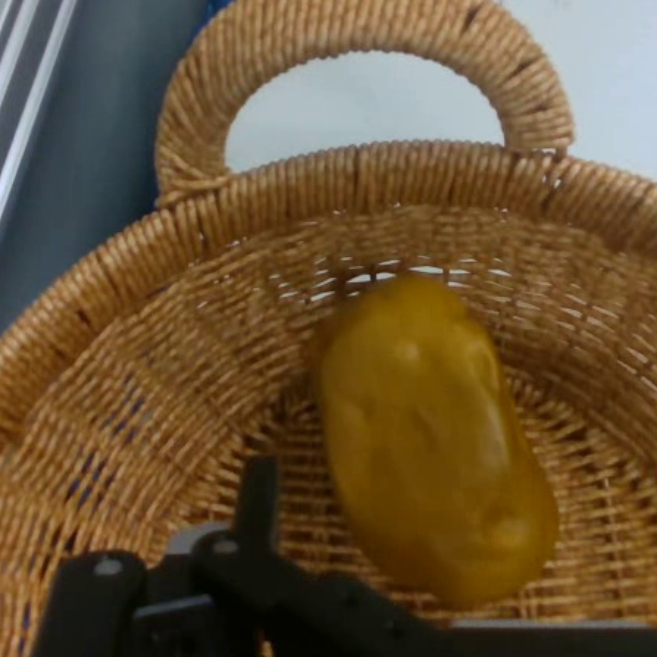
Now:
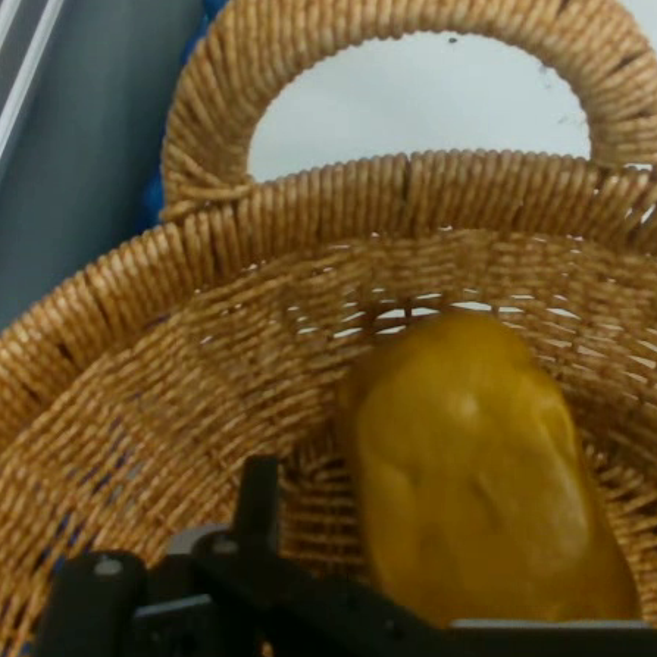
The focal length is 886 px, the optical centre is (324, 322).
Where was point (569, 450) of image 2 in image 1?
[493, 384]
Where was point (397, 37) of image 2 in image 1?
[334, 56]
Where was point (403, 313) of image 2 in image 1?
[369, 278]
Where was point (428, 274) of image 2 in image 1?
[386, 243]
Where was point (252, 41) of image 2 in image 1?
[220, 62]
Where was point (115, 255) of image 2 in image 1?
[120, 236]
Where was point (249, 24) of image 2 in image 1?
[218, 48]
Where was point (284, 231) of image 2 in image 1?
[258, 212]
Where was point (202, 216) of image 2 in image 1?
[190, 203]
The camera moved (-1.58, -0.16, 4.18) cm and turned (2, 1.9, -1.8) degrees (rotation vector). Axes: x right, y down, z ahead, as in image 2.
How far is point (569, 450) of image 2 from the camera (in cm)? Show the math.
Match in image 1: (493, 384)
Lens distortion: small
Without the rotation = (493, 384) rotated by (-2, -1.9, 1.8) degrees = (461, 420)
Shift in x = 461 - 569 = -108 px
Pixels from centre = 461 - 324 = 137 px
Depth = (focal length * move right - pixels from centre * move ahead) / shift = (886 * (-1.58) - 137 * 4.18) / (-108) = (-1399.88 - 572.66) / (-108) = -1972.54 / (-108) = 18.3 cm
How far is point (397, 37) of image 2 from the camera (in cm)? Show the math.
Match in image 1: (334, 56)
Lens distortion: small
Without the rotation = (334, 56) rotated by (-2, -1.9, 1.8) degrees = (312, 89)
Shift in x = 312 - 397 = -85 px
Pixels from centre = 312 - 324 = -12 px
Depth = (focal length * move right - pixels from centre * move ahead) / shift = (886 * (-1.58) - (-12) * 4.18) / (-85) = (-1399.88 - (-50.16)) / (-85) = -1349.72 / (-85) = 15.9 cm
